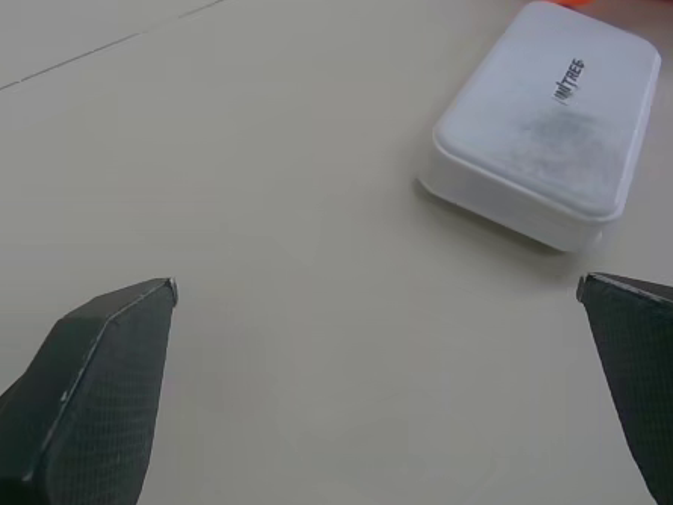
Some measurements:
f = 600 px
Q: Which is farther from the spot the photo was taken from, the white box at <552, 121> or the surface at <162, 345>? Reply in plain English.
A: I'd go with the white box at <552, 121>.
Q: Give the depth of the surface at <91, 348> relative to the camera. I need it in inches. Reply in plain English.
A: Looks like 2.7in.
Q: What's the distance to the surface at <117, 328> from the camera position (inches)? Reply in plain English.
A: I'd say 2.9in.
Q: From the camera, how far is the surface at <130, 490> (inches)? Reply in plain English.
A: Looks like 2.9in.
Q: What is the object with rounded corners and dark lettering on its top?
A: A white box
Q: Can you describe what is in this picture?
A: A white box with dark lettering sits on a plain pale surface, with two dark gripper fingers at the edges and a bit of something orange at the top.
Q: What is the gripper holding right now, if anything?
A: The gripper isn't holding anything.
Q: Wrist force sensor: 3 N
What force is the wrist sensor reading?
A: 3 N
